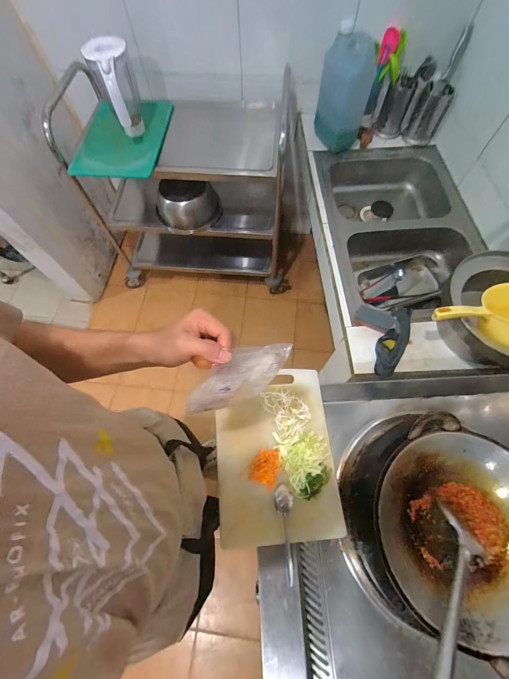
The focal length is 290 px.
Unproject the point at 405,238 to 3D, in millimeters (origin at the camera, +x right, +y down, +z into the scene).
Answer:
(510, -341, 971)

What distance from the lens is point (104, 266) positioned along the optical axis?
1.498 meters

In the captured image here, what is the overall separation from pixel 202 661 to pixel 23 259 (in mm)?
1788

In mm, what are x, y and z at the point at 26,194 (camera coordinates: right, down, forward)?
(-850, -539, 1069)

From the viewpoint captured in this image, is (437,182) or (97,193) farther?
(97,193)

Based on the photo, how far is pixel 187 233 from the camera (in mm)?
1240

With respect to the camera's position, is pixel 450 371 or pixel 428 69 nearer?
pixel 450 371

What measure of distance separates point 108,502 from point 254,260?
4.328 ft

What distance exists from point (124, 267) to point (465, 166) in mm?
1508

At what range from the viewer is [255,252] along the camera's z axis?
1.399 metres

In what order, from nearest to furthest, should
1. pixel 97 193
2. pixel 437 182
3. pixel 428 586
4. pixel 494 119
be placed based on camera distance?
pixel 428 586 < pixel 494 119 < pixel 437 182 < pixel 97 193

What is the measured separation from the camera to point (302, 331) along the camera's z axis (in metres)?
1.598

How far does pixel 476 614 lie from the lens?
1.569 feet

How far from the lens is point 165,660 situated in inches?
42.11

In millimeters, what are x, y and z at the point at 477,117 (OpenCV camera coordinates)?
(681, -679, 876)

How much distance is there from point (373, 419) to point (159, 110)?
1121 mm

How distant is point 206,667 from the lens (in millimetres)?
1049

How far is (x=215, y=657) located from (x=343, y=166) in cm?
189.9

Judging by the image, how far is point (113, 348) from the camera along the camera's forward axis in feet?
1.219

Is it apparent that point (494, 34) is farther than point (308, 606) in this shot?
Yes

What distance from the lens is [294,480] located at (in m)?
0.577

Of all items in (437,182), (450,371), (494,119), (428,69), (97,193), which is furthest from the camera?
(97,193)

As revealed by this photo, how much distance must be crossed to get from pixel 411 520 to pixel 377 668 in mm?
250
